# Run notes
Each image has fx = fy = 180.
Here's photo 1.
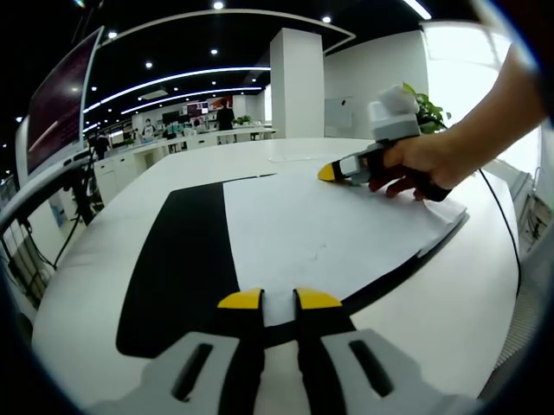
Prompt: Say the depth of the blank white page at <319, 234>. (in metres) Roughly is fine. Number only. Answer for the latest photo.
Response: 0.18

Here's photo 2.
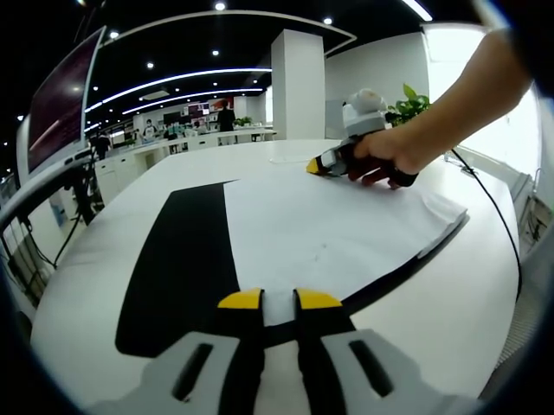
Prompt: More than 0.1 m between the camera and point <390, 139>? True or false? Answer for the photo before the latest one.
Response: True

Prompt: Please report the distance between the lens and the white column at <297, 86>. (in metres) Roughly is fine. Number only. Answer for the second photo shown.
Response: 2.40

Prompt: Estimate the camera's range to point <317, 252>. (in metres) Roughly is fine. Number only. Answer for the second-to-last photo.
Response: 0.16

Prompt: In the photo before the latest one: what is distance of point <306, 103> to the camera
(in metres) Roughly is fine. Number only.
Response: 2.57

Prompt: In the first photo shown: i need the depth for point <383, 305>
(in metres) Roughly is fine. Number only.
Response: 0.10

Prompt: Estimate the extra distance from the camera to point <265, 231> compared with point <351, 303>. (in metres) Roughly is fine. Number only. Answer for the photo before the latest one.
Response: 0.08

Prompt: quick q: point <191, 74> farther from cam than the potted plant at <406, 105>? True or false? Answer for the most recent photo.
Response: True

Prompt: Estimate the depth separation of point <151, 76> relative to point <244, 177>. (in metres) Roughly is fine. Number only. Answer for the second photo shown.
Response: 2.55

